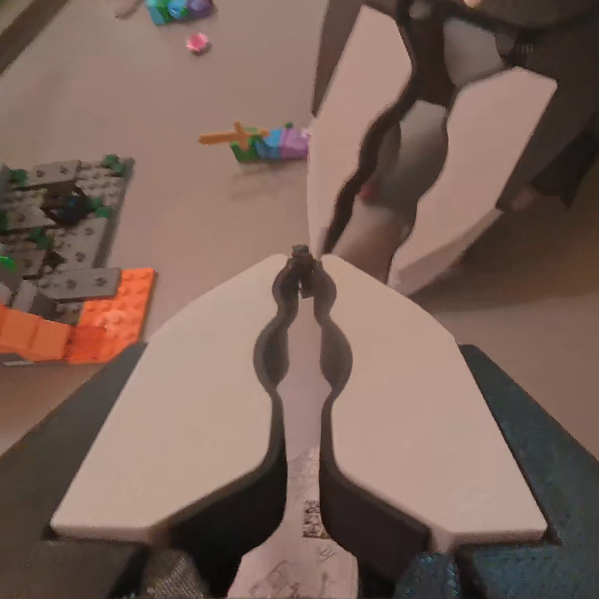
Report the point-to-point distance between the point at x=266, y=75 and the point at x=391, y=43. I need it in centimetres. Answer: ~15.1 centimeters
What distance separates the point at x=391, y=43 from the camera in centimetres? Answer: ~16.8 centimeters
What's nearer the camera in this picture, the point at x=266, y=75 or the point at x=366, y=140? Answer: The point at x=366, y=140
The point at x=384, y=79 is how far from the point at x=201, y=300 in centimetres? Answer: ~11.2 centimeters
Which is at less depth: the point at x=575, y=120 or the point at x=201, y=300? Answer: The point at x=201, y=300
